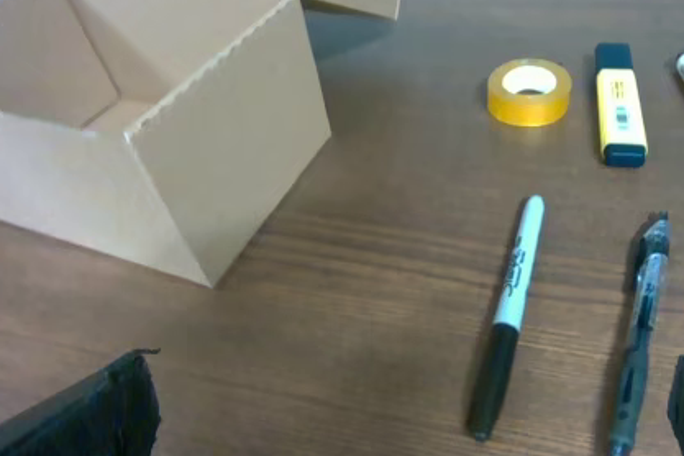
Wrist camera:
- In a list sorted by increasing x-coordinate, would an object exactly at the image centre come before or after the tape roll?
- before
- Turn this photo upside down. Is the gripper then to the left or right of the tape roll?
- right
